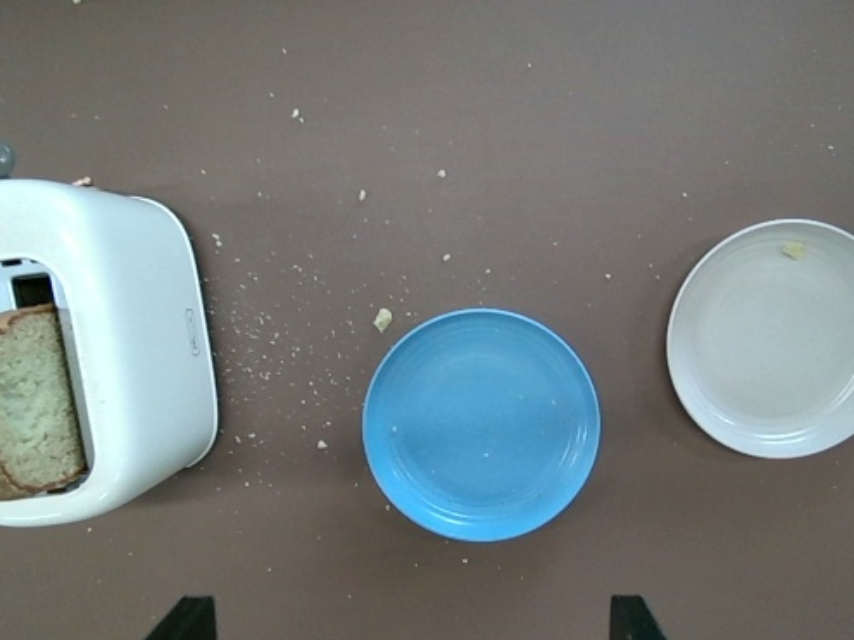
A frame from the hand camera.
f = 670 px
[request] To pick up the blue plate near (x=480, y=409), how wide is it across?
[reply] 19.7 cm.
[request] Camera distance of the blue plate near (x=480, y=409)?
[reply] 57.1 cm.
